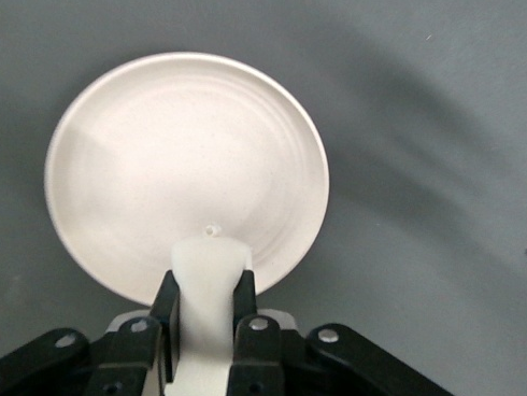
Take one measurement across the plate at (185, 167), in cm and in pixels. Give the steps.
Real size ≈ 19.8 cm
Opposite edges: (46, 191), (326, 160)
Apparent size = √((326 - 46)² + (191 - 160)²) = 282 px
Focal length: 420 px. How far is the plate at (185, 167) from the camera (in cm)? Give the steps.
Depth = focal length · real size / apparent size = 420 · 19.8 / 282 = 29.5 cm
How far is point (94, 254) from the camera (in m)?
0.318
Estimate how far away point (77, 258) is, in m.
0.307
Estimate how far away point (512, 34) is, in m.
0.300
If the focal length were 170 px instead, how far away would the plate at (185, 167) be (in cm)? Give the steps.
Depth = focal length · real size / apparent size = 170 · 19.8 / 282 = 11.9 cm
